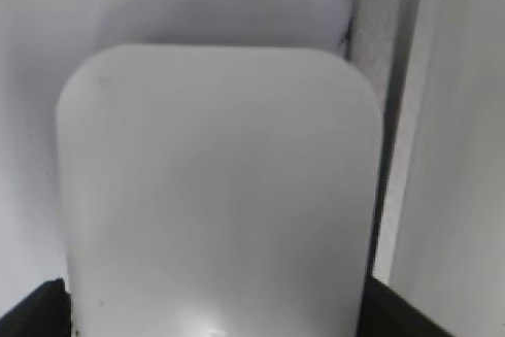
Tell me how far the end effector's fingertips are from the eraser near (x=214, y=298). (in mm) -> Looks like 17 millimeters.
